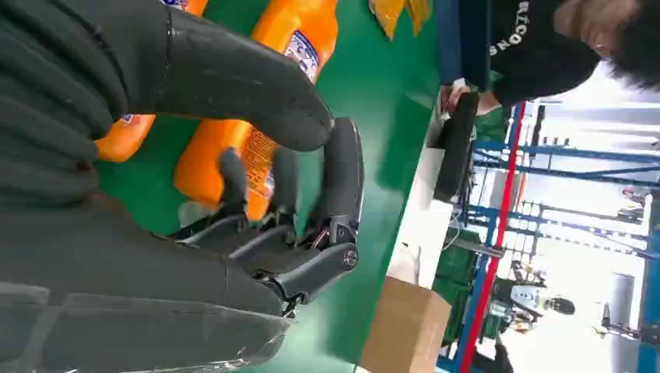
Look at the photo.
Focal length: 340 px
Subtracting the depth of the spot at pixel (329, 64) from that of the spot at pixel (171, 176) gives -17 centimetres.
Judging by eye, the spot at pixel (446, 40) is 81 centimetres from the camera.
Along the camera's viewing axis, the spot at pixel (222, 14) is 30 centimetres out.
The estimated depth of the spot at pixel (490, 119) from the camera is 270 centimetres.
